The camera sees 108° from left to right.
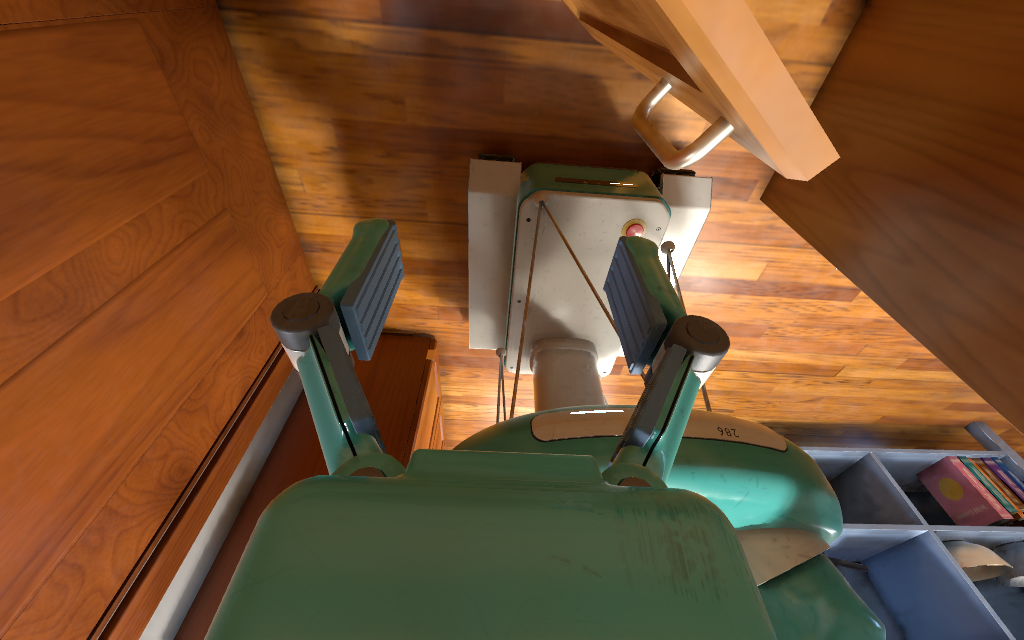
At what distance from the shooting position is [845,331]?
122.1 centimetres

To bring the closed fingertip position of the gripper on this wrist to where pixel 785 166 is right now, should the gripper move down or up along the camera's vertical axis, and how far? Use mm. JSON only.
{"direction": "up", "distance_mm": 52}

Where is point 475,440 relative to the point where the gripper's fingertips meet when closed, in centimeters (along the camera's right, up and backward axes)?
(-4.0, -15.7, -29.0)

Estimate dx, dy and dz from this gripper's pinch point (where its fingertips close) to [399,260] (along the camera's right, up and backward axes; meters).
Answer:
(-0.039, 0.002, -0.001)

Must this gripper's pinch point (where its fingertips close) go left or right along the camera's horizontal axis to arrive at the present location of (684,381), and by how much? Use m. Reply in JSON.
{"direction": "right", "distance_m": 0.043}

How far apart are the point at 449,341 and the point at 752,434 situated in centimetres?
98.7

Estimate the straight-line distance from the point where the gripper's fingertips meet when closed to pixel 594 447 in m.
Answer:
0.282

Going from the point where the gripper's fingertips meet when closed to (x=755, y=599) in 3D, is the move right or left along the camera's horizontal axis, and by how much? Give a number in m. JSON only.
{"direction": "right", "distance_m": 0.033}

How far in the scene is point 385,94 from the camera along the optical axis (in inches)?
30.30

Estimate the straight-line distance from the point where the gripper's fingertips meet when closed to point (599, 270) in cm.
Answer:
69.6

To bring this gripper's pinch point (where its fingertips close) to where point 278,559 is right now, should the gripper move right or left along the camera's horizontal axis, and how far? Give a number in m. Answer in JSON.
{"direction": "left", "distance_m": 0.027}

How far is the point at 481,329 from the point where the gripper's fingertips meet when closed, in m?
0.877

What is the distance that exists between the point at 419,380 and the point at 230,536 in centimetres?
52.4

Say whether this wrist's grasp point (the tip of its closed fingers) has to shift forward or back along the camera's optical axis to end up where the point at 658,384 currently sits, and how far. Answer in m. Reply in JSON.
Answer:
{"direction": "back", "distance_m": 0.048}

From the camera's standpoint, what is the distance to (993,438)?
4.967ft

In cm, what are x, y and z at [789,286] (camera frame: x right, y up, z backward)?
(81.7, 9.9, -109.8)

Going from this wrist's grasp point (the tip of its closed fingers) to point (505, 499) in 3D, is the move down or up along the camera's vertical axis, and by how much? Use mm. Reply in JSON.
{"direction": "down", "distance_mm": 45}

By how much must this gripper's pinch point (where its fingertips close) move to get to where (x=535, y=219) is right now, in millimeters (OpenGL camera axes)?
(47, 175, -585)

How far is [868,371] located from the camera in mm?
1357

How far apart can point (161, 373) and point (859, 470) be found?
220.2 cm
